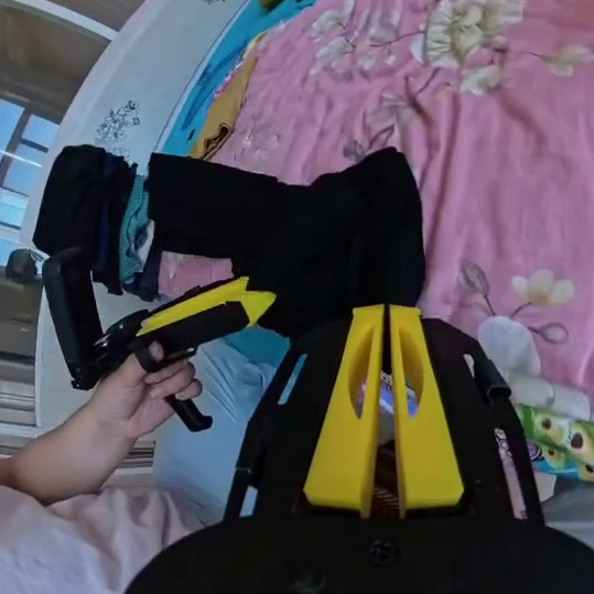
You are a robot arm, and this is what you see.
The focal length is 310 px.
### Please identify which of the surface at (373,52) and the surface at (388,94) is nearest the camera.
the surface at (388,94)

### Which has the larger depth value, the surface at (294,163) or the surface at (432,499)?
the surface at (294,163)

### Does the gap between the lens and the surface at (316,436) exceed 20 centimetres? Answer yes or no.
no

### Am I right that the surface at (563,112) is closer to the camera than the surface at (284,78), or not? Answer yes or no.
yes

